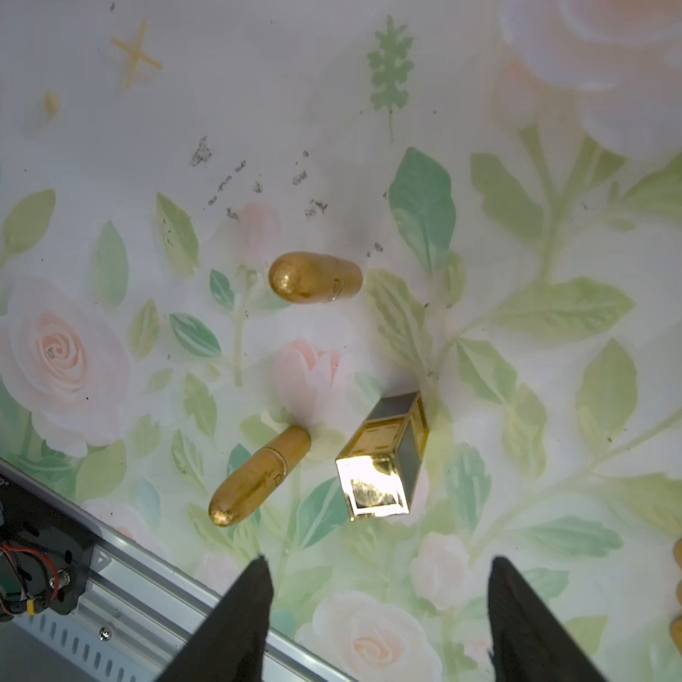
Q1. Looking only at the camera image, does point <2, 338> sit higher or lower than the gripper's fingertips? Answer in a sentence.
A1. Point <2, 338> is higher in the camera image.

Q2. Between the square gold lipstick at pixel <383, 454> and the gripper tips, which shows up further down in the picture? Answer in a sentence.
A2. The gripper tips are further down in the picture.

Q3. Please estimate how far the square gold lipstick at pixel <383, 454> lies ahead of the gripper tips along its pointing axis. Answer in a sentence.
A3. Looking down the gripper's axis, the fingertips are behind the square gold lipstick at pixel <383, 454> by 1.7 in.

